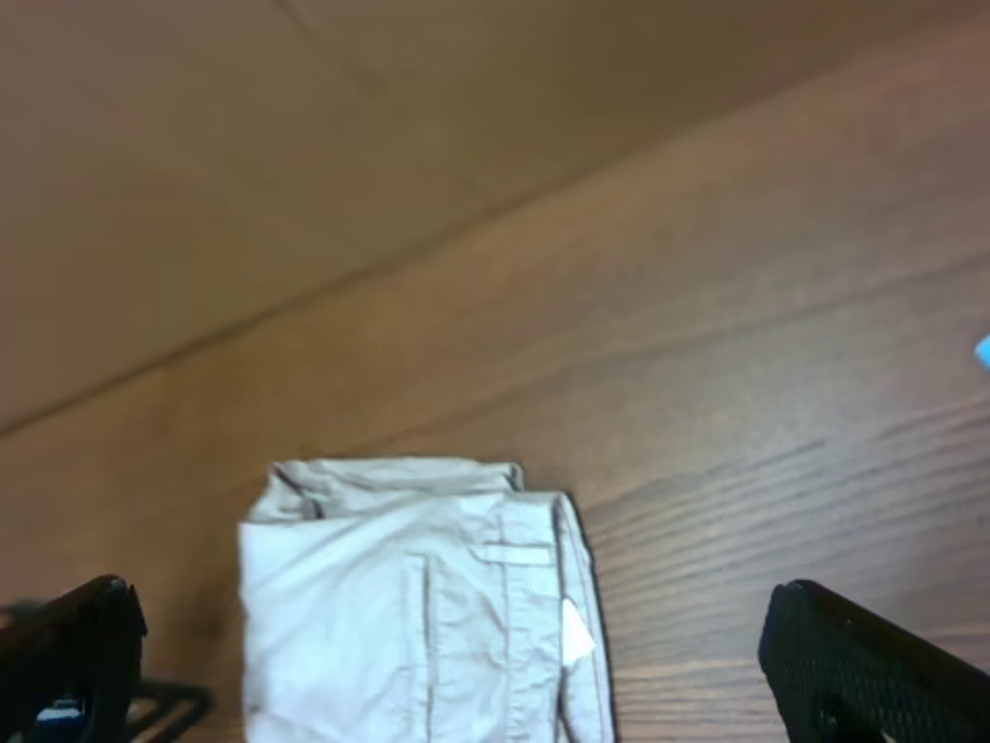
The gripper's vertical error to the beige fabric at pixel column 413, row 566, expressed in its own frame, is 0.278 meters down.
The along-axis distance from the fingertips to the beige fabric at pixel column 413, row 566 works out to 0.330 meters.
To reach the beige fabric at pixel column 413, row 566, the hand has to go left.
